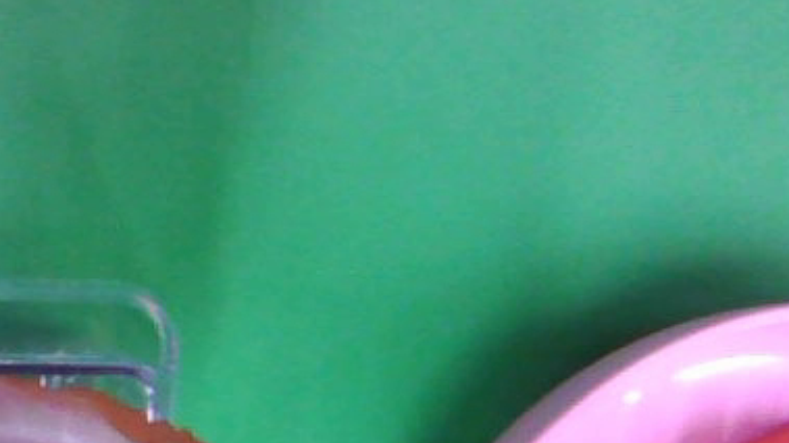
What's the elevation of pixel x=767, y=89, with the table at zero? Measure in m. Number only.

0.000

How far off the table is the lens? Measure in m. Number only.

0.216

